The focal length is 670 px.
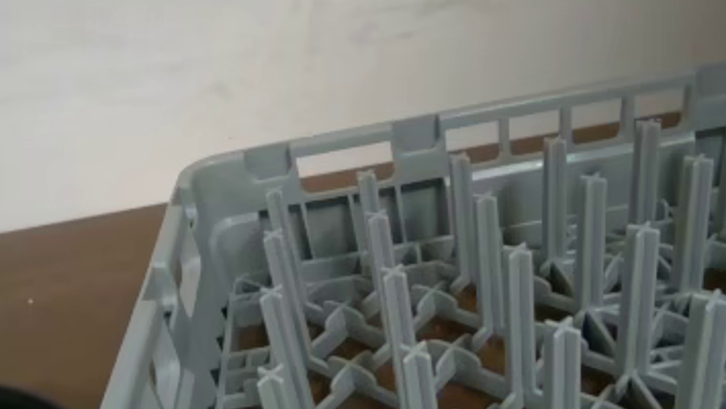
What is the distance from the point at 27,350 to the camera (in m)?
0.44

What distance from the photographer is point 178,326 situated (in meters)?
0.31

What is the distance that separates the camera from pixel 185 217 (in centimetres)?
36.6

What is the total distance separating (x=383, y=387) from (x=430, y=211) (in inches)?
5.59

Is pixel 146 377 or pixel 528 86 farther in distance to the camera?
pixel 528 86

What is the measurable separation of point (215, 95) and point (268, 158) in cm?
19.4

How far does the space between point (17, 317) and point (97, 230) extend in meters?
0.13

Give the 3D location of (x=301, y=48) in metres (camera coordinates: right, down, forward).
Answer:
(-0.055, -0.136, 0.585)

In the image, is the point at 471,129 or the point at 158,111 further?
the point at 158,111

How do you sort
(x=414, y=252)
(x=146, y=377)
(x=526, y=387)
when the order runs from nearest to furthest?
(x=146, y=377)
(x=526, y=387)
(x=414, y=252)

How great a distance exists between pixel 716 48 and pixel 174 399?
0.58m

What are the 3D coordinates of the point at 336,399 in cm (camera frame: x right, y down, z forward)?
(-1.4, 10.1, 33.8)

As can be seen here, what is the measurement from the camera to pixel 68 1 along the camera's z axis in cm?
54.7

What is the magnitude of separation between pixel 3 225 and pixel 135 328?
446 millimetres

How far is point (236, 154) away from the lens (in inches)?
16.68

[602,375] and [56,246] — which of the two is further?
[56,246]

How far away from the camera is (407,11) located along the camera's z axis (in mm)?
583

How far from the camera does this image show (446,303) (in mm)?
388

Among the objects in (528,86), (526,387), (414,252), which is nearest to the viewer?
(526,387)

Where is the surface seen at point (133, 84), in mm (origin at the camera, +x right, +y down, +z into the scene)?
(-204, -106, 581)

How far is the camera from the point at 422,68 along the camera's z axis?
60.5 cm

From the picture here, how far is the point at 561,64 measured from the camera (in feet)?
2.03

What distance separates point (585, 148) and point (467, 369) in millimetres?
183
